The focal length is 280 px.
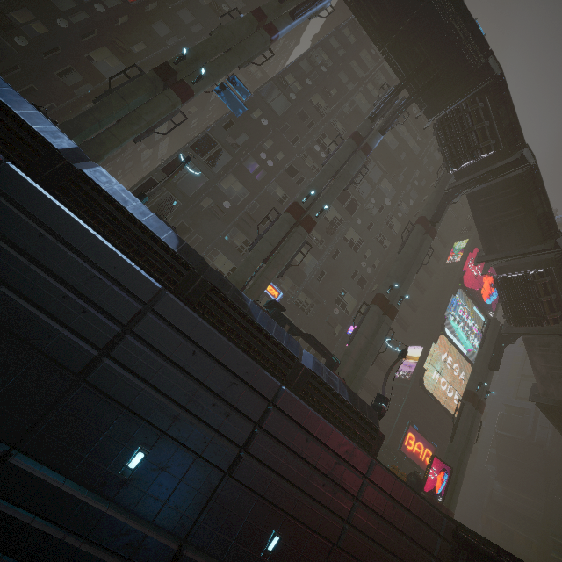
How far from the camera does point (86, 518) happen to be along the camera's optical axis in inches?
320

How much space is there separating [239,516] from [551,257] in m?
27.9

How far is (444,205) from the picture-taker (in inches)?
987

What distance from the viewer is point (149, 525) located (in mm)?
9055

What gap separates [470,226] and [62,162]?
46.5 m

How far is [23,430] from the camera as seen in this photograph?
7.95m

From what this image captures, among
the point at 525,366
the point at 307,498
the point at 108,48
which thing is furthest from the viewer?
the point at 525,366

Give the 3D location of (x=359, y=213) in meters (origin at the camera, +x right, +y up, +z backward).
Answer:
(8.53, 7.29, -30.50)

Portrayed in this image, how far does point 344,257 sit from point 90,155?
22072mm

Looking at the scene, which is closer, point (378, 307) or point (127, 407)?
point (127, 407)

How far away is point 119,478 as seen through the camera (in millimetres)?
8797

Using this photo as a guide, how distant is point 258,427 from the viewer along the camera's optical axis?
11016 millimetres

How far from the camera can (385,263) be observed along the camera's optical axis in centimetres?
3061

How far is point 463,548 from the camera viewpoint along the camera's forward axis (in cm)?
1422

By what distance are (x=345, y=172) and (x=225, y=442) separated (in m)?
18.8

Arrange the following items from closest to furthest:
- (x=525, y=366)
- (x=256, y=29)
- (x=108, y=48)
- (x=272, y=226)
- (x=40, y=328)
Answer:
(x=40, y=328) < (x=272, y=226) < (x=256, y=29) < (x=108, y=48) < (x=525, y=366)

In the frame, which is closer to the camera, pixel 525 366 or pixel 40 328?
pixel 40 328

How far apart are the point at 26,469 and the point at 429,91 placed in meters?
32.6

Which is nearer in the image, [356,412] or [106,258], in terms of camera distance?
[106,258]

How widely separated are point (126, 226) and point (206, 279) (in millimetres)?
3481

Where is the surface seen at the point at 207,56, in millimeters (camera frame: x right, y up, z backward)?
(-4522, 13835, -17328)

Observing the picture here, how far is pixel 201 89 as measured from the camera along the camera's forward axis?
1672 cm

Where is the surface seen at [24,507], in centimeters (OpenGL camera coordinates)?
(-697, -616, -762)
